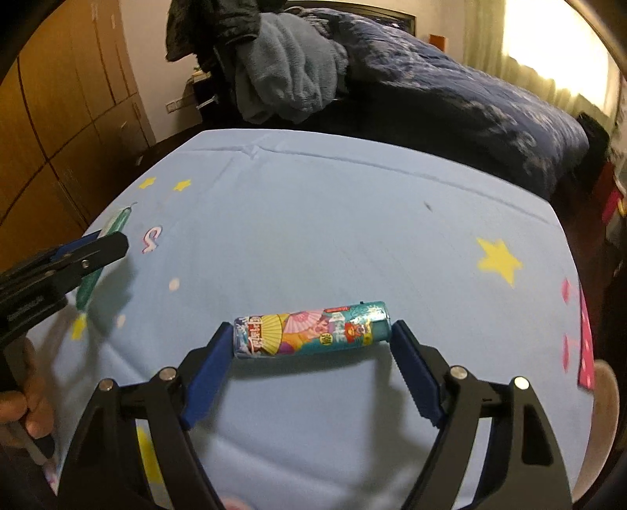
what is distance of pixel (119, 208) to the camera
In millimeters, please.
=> Approximately 228 millimeters.
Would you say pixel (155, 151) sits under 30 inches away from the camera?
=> No.
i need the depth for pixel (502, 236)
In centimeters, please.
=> Approximately 16.6 centimeters.
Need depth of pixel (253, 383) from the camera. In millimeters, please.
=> Approximately 113 millimeters.
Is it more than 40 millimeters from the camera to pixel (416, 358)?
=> Yes.
